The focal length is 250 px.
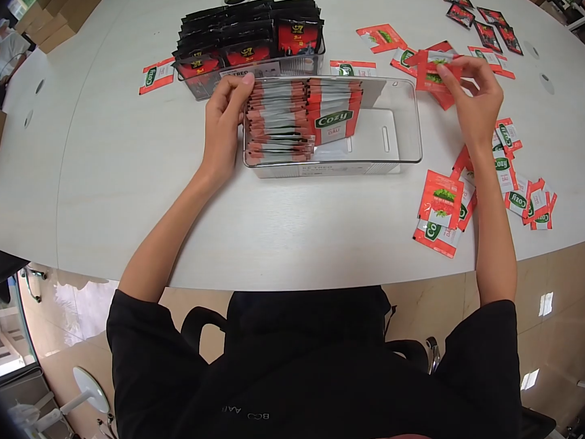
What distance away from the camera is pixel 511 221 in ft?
1.03

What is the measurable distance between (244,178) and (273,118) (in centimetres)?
9.9

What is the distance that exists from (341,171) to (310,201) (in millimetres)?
61

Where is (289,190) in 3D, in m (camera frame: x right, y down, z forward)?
(-0.004, -0.039, 0.331)

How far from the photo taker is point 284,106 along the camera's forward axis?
25.5cm

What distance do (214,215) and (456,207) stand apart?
0.35 m

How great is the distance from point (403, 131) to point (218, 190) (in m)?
0.28

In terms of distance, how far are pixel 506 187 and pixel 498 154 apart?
6.0cm

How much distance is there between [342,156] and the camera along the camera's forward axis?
0.33m

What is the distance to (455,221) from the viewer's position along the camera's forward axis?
1.008 ft

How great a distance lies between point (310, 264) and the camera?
12.70 inches

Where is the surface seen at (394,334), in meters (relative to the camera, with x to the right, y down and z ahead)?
(0.459, 0.550, 1.012)

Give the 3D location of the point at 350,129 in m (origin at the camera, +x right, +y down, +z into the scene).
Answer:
(0.076, -0.122, 0.315)

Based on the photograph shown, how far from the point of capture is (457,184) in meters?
0.31

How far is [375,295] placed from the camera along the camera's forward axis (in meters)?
0.58

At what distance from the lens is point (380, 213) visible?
32.4 cm

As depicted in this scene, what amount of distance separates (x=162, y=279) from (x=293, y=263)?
18.7 centimetres

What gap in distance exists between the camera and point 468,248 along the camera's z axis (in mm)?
310
